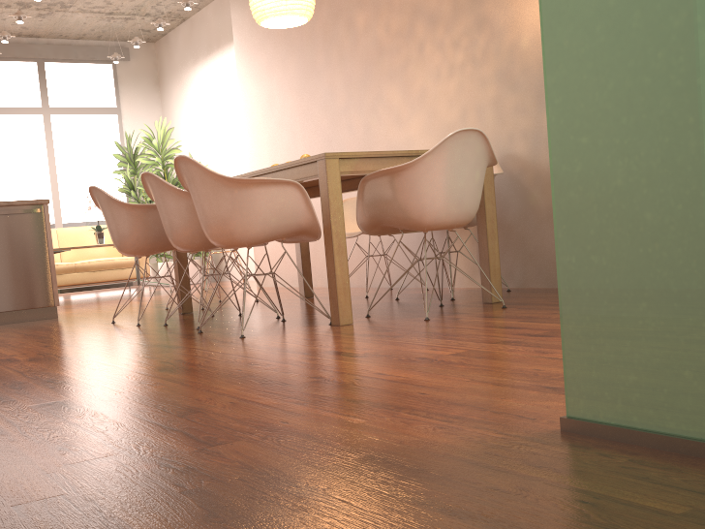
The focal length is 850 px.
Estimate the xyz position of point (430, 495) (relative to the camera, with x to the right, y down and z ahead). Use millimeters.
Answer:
(121, 359, 1319)

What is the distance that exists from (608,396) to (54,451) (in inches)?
45.9

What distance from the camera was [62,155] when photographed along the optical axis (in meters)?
11.4

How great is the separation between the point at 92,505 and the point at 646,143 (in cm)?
111

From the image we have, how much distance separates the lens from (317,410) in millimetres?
2060

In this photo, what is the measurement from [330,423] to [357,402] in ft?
0.76

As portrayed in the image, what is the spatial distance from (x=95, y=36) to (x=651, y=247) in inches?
442

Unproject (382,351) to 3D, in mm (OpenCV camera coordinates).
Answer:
(104, 308, 3026)

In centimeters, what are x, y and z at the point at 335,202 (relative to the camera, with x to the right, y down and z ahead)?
(-8, -29, 402)

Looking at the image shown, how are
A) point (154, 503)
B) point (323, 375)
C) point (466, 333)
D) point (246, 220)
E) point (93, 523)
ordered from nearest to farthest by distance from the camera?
point (93, 523), point (154, 503), point (323, 375), point (466, 333), point (246, 220)

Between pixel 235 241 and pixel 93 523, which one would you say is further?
pixel 235 241

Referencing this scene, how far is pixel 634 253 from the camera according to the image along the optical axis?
4.92ft

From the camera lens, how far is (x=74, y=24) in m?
10.9

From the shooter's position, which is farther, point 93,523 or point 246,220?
point 246,220

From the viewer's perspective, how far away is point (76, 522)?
1315 millimetres

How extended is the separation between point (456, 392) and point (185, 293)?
3.42m

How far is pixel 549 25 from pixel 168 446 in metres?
1.14

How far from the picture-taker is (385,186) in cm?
409

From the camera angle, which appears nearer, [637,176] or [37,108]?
[637,176]

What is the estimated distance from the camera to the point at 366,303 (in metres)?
5.24

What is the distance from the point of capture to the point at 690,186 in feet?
4.60

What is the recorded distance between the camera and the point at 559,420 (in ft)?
5.74

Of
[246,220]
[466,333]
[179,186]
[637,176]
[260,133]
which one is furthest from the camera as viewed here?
[179,186]
